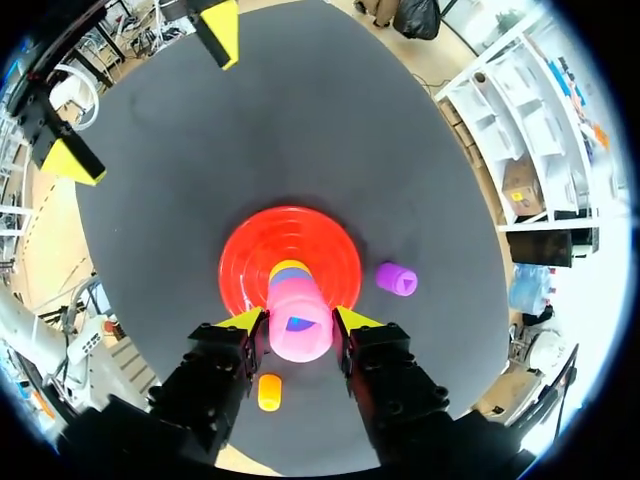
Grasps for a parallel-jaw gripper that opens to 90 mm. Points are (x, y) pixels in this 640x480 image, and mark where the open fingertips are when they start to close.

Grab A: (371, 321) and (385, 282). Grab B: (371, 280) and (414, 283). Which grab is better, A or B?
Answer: B

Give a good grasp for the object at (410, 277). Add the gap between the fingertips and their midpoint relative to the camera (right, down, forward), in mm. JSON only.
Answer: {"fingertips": [[386, 297], [401, 257]], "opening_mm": 55, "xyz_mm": [110, 56, 249]}

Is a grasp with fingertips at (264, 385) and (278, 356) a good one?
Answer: No

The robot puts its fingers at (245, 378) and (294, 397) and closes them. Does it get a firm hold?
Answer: Yes

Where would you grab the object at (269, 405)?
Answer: [[250, 388], [287, 392]]

